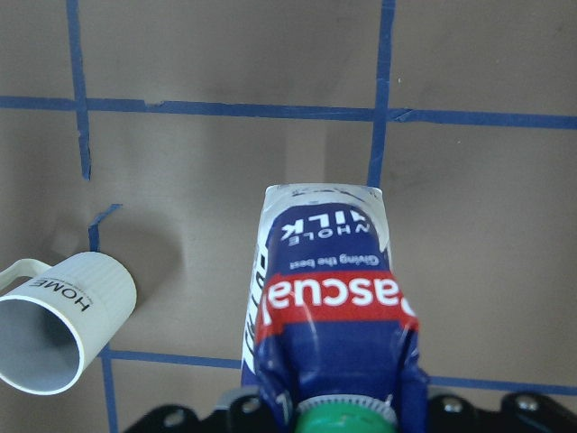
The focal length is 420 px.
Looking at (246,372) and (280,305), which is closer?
(280,305)

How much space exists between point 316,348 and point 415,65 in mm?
254

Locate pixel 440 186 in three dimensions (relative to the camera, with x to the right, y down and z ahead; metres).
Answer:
(0.121, -0.024, 0.339)

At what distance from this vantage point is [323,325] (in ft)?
0.449

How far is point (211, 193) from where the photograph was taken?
35.8 cm

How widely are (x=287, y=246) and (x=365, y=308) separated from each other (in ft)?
0.147

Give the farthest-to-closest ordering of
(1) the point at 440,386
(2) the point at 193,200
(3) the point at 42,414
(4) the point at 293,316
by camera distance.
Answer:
1. (3) the point at 42,414
2. (1) the point at 440,386
3. (2) the point at 193,200
4. (4) the point at 293,316

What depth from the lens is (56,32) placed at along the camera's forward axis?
1.091 feet

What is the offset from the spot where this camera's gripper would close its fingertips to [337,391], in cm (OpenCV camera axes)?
(0.3, -0.4, -3.2)

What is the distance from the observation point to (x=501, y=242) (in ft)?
1.138

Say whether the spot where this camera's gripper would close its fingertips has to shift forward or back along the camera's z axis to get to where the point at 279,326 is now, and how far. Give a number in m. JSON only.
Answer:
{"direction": "back", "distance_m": 0.020}

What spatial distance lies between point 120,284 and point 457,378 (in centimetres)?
31.6

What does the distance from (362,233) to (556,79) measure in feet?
0.791

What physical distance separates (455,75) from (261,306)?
255mm

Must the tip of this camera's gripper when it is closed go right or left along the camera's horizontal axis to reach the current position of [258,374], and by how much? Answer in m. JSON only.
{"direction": "left", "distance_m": 0.022}

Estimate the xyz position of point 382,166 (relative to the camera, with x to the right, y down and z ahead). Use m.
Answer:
(0.075, -0.040, 0.339)

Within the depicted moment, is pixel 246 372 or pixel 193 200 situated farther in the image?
pixel 193 200

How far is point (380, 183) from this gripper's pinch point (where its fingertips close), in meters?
0.210

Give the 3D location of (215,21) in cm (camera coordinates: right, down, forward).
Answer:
(-5.7, -14.9, 32.0)

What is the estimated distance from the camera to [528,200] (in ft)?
1.101

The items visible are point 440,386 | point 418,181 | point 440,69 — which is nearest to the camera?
point 440,69

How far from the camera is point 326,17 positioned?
312 millimetres

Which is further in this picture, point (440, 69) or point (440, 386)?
point (440, 386)

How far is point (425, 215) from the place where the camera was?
0.347 meters

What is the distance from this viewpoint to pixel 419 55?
1.029 feet

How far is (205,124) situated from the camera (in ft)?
1.123

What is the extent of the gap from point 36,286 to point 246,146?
191mm
